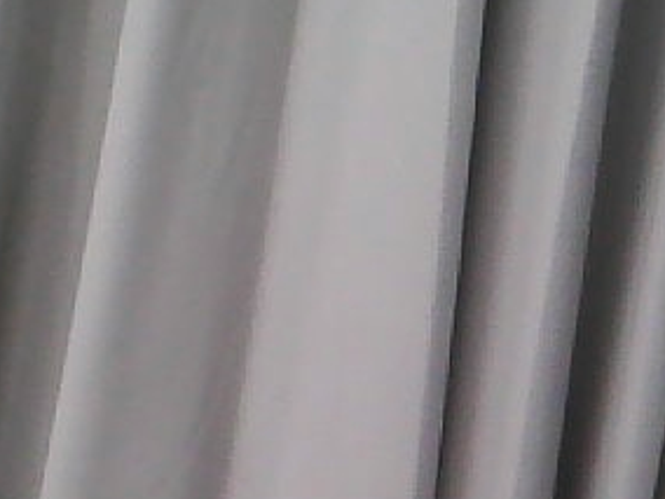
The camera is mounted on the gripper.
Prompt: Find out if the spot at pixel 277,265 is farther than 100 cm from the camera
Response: No.

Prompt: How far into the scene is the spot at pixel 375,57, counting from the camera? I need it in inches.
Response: It's roughly 27.3 in from the lens.

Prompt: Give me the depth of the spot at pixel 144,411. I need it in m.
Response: 0.708 m from the camera.

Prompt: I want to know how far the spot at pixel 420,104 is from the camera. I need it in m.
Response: Depth: 0.676 m.

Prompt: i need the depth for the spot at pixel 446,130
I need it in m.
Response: It's roughly 0.670 m from the lens.

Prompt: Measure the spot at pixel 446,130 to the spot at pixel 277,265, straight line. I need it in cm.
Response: roughly 14.2 cm

